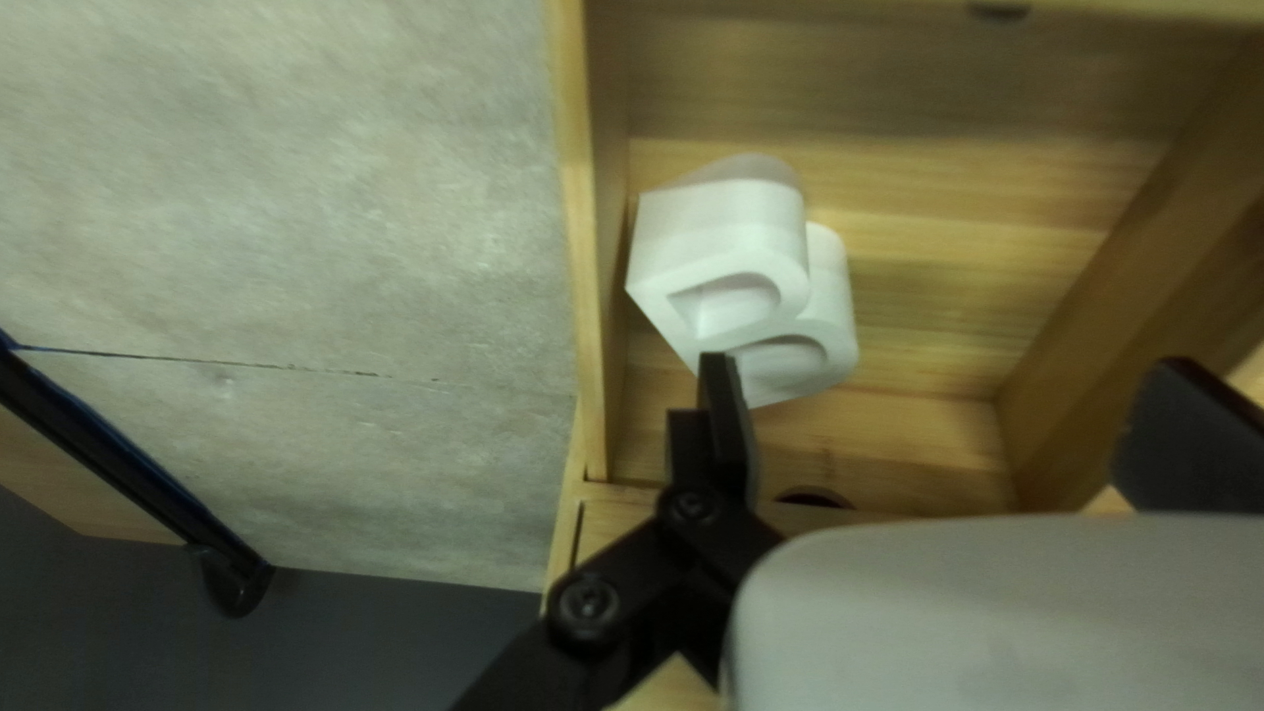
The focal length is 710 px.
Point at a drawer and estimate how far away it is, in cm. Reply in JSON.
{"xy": [1024, 151], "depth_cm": 18.8}
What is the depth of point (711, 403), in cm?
12.7
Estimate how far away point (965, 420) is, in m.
0.266
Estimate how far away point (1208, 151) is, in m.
0.169
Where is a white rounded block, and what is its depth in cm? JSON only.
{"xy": [731, 218], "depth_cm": 18.2}
